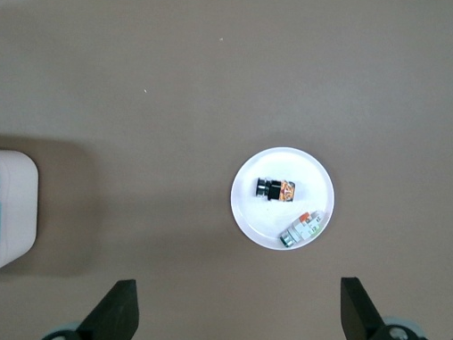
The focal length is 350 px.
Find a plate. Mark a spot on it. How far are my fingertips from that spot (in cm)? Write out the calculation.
Where the fingertips would meet: pixel (238, 285), depth: about 16.4 cm
Plate: pixel (262, 219), depth: about 63.3 cm
Forward = object depth - fingertip depth = 63.3 - 16.4 = 46.9 cm
Right of the fingertips: about 1.3 cm
Down from the fingertips: about 5.1 cm
Distance = sqrt(forward^2 + right^2 + down^2) = sqrt(46.9^2 + 1.3^2 + 5.1^2) = 47.2 cm
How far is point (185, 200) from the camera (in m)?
0.638
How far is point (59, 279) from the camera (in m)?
0.649
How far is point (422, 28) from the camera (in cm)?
61.5
